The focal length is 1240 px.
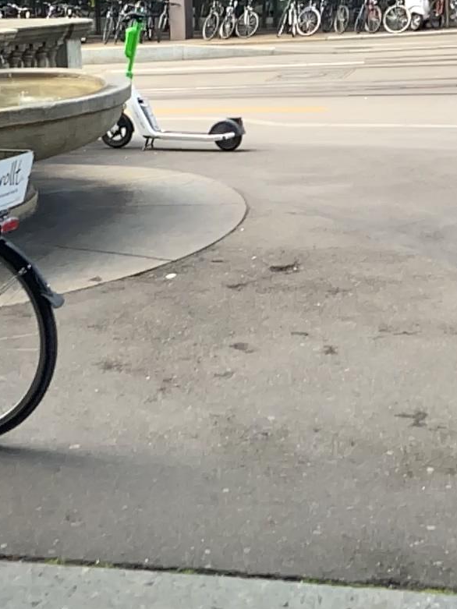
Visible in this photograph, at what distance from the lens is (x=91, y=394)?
4381 millimetres

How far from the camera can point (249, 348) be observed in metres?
4.82

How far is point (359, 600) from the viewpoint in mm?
2987

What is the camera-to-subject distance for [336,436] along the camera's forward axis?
3.94 meters

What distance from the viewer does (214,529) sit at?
336cm

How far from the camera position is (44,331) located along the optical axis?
13.2 ft

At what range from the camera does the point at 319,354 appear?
15.5ft

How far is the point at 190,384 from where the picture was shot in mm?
4463
